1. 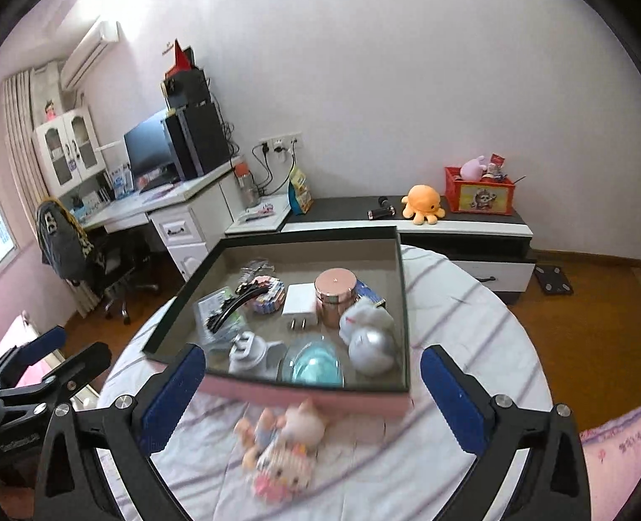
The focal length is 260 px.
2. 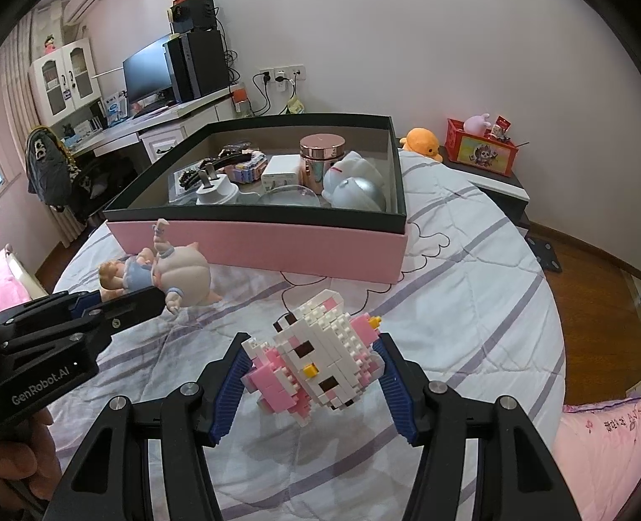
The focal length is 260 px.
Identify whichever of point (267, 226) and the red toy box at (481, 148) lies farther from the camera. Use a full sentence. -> Looking at point (267, 226) and the red toy box at (481, 148), the one further back is the red toy box at (481, 148).
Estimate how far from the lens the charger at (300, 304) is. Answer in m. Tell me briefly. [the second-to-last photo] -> The charger at (300, 304) sits 0.298 m from the camera.
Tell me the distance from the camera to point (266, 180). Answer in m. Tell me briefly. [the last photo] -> The distance from the camera to point (266, 180) is 0.261 m.
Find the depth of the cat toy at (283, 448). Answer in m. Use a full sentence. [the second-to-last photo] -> The z-distance from the camera to the cat toy at (283, 448) is 0.162 m.
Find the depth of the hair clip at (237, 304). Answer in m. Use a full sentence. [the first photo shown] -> The estimated depth of the hair clip at (237, 304) from the camera is 0.292 m.
